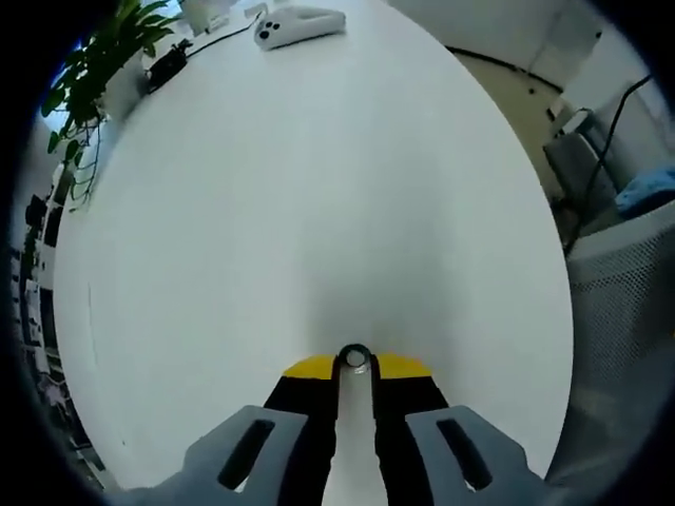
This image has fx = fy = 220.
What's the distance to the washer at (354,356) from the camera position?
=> I'd say 12.2 cm.
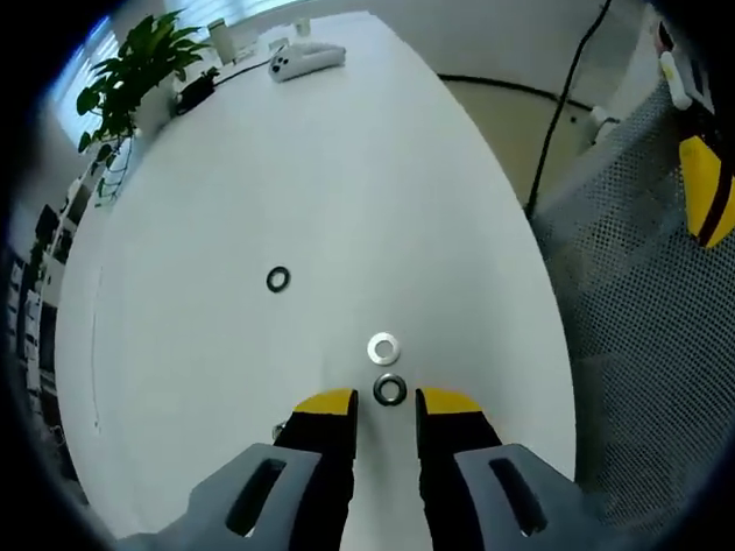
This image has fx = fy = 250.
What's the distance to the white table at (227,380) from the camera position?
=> I'd say 14.5 cm.
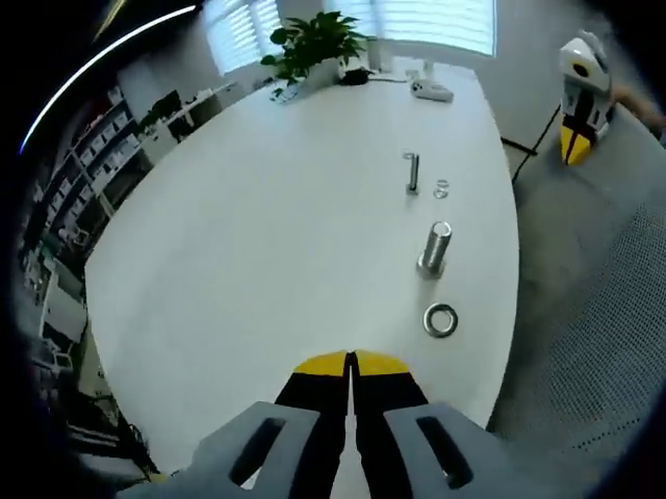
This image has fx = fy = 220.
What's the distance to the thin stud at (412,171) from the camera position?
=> I'd say 26.7 cm.
